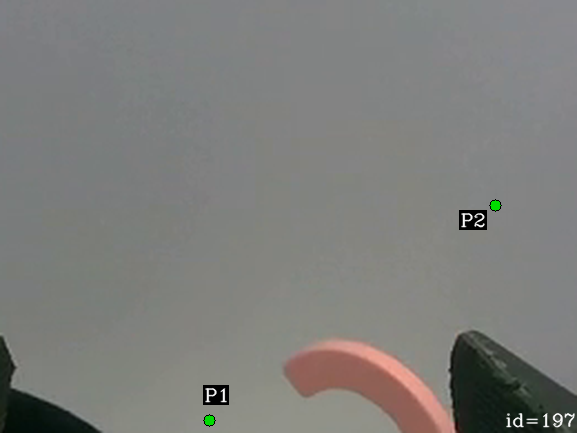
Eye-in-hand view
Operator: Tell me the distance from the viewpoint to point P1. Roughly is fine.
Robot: 33 inches
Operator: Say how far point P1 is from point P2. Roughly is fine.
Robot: 14 inches
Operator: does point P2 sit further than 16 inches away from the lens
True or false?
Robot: True
